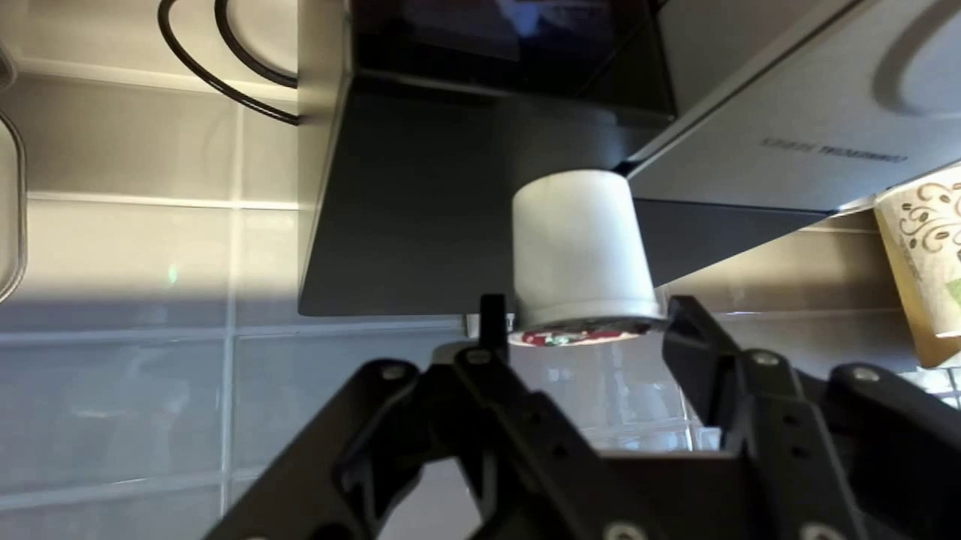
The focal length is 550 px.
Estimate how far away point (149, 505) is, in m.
0.37
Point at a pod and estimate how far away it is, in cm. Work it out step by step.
Location: (582, 247)
Edges: (579, 170), (586, 344)
Size in pixels = √((586 - 579)² + (344 - 170)²) = 174 px
Physical size ≈ 5.1 cm
Depth = focal length · physical size / size in pixels = 550 · 5.1 / 174 = 16.1 cm
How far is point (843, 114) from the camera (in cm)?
14.2
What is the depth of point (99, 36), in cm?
42.3
